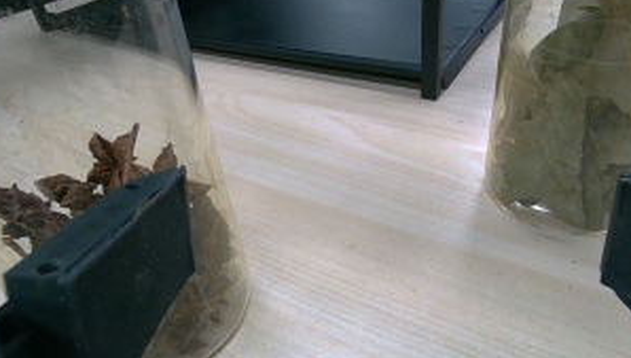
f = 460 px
Of point [286, 272] and point [161, 96], the one in front from the camera's view is point [161, 96].
Taking depth into account, point [9, 68] and point [153, 28] are 1.1 inches apart.
The distance from point [405, 318] to point [305, 47] is 9.4 inches.
